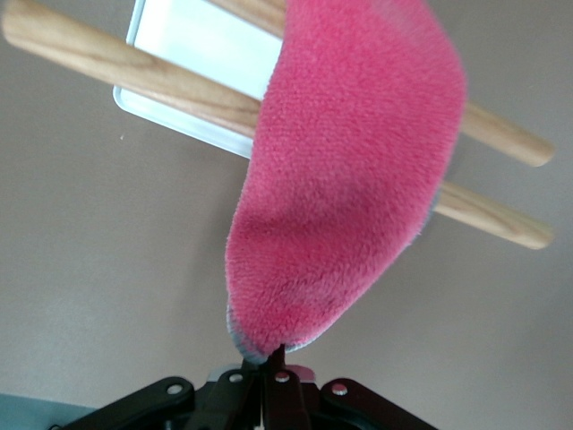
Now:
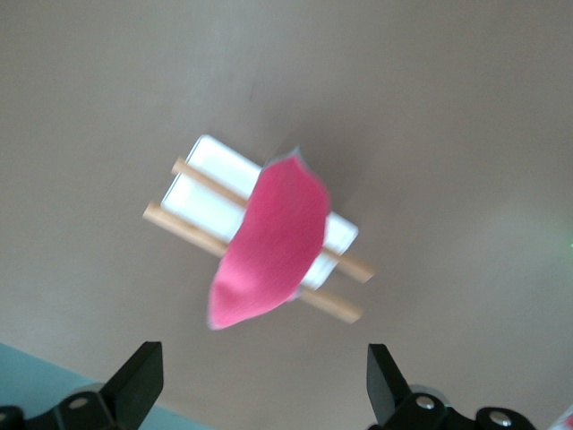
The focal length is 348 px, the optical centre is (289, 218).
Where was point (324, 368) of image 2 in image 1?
[419, 332]
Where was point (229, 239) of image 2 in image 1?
[245, 148]
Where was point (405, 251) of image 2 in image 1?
[539, 126]
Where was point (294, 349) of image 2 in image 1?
[372, 313]
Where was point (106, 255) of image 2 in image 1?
[40, 211]
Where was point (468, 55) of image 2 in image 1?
out of view
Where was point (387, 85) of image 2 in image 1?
out of view
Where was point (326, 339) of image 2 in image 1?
[419, 290]
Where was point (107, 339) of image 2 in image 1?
[84, 346]
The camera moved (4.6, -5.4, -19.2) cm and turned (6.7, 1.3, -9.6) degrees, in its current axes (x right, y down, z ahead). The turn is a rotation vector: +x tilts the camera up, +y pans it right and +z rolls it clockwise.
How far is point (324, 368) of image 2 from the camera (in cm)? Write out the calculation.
Match in image 1: (419, 332)
Lens distortion: small
Corrected for the turn = (419, 332) rotated by (-6.7, -1.3, 9.6) degrees = (391, 399)
Disparity in x = 391 - 324 = 67 px
Pixels from centre = 391 - 289 = 102 px
Depth = (focal length * move right - pixels from centre * move ahead) / disparity = (348 * 4.6 - 102 * (-19.2)) / 67 = (1600.8 - (-1958.4)) / 67 = 3559.2 / 67 = 53.1 cm
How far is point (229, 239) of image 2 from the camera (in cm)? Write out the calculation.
Match in image 1: (245, 148)
Lens distortion: small
Corrected for the turn = (245, 148) rotated by (-6.7, -1.3, 9.6) degrees = (247, 182)
Disparity in y = 182 - 239 = -57 px
Pixels from centre = 182 - 218 = -36 px
Depth = (focal length * move down - pixels from centre * move ahead) / disparity = (348 * (-5.4) - (-36) * (-19.2)) / (-57) = (-1879.2 - 691.2) / (-57) = -2570.4 / (-57) = 45.1 cm
